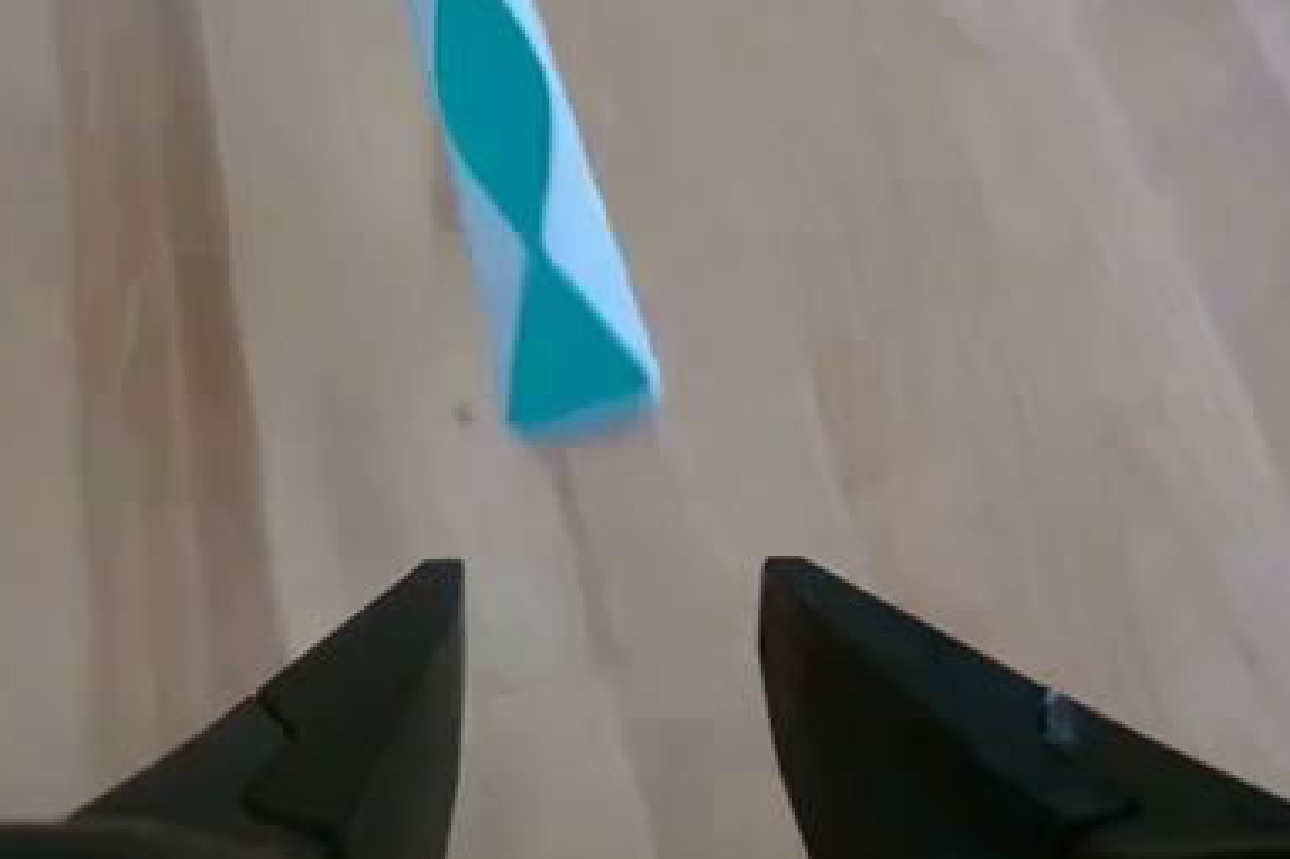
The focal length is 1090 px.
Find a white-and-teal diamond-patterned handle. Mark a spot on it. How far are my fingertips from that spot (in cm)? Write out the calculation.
Where the fingertips would meet: pixel (610, 597), depth: about 10.9 cm
White-and-teal diamond-patterned handle: pixel (570, 335), depth: about 10.1 cm
Forward = object depth - fingertip depth = 10.1 - 10.9 = -0.8 cm
Right of the fingertips: about -0.4 cm
Down from the fingertips: about -2.6 cm
Straight-line distance = sqrt(forward^2 + right^2 + down^2) = sqrt((-0.8)^2 + (-0.4)^2 + (-2.6)^2) = 2.7 cm
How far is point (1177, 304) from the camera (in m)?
0.214
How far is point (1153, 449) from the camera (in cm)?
20.0
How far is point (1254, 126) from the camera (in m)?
0.238
